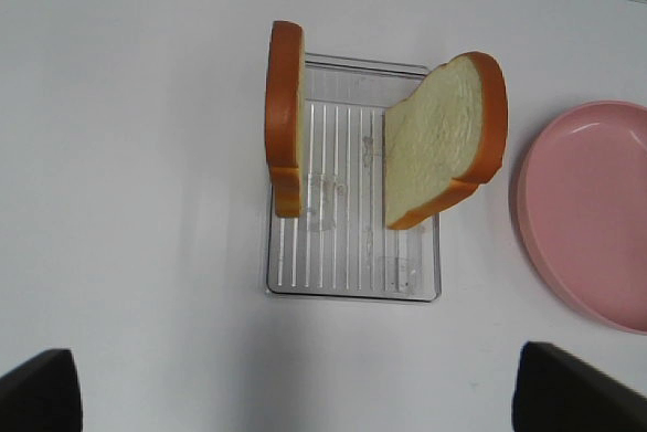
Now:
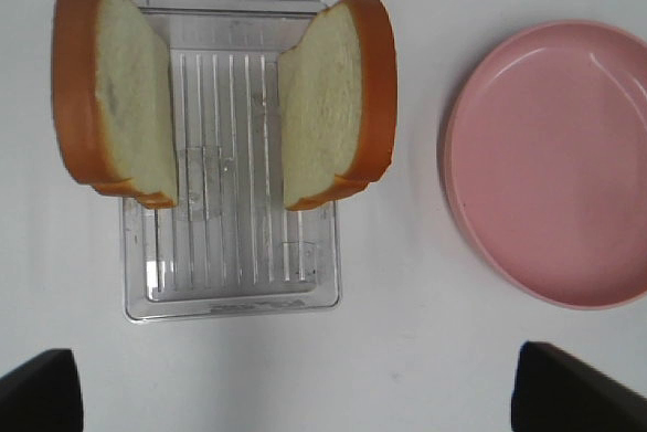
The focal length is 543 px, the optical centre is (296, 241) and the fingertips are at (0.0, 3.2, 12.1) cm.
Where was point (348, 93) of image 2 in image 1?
[467, 115]
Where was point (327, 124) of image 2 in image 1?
[443, 143]
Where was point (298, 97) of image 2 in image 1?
[410, 133]
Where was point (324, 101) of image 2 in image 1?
[440, 127]
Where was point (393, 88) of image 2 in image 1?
[504, 112]
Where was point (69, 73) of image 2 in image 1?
[280, 76]
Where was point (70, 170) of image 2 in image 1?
[268, 148]
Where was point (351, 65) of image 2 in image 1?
[471, 95]
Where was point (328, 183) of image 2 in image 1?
[443, 188]
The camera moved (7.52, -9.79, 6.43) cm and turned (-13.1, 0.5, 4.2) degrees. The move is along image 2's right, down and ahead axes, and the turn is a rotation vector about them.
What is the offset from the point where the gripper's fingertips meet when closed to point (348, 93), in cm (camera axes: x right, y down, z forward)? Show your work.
Same point in image 1: (467, 115)
Lens distortion: small
Corrected for the turn = (467, 115) rotated by (13.1, -0.5, -4.2) degrees = (461, -39)
Disparity in y = -39 - 93 = -132 px
Pixels from centre = -39 - 241 = -280 px
Depth = (focal length * move down - pixels from centre * move ahead) / disparity = (543 * (-9.79) - (-280) * 6.43) / (-132) = (-5315.97 - (-1800.4)) / (-132) = -3515.57 / (-132) = 26.6 cm
Right of the camera = (x - centre x) * depth / focal length = (348 - 296) * 26.6 / 543 = 2.5 cm
Down from the camera = (y - centre y) * depth / focal length = (93 - 241) * 26.6 / 543 = -7.3 cm
From the fingertips = (right, down, depth) - fingertips = (2.5, -7.3, 26.6) - (0.0, 3.2, 12.1) = (2.5, -10.5, 14.5) cm
Between the fingers? no
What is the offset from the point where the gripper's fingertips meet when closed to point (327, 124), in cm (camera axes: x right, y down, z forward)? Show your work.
Same point in image 1: (443, 143)
Lens distortion: small
Corrected for the turn = (443, 143) rotated by (13.1, -0.5, -4.2) degrees = (436, -4)
Disparity in y = -4 - 124 = -128 px
Pixels from centre = -4 - 241 = -245 px
Depth = (focal length * move down - pixels from centre * move ahead) / disparity = (543 * (-9.79) - (-245) * 6.43) / (-128) = (-5315.97 - (-1575.35)) / (-128) = -3740.62 / (-128) = 29.2 cm
Right of the camera = (x - centre x) * depth / focal length = (327 - 296) * 29.2 / 543 = 1.7 cm
Down from the camera = (y - centre y) * depth / focal length = (124 - 241) * 29.2 / 543 = -6.3 cm
From the fingertips = (right, down, depth) - fingertips = (1.7, -6.3, 29.2) - (0.0, 3.2, 12.1) = (1.7, -9.5, 17.1) cm
Between the fingers? no
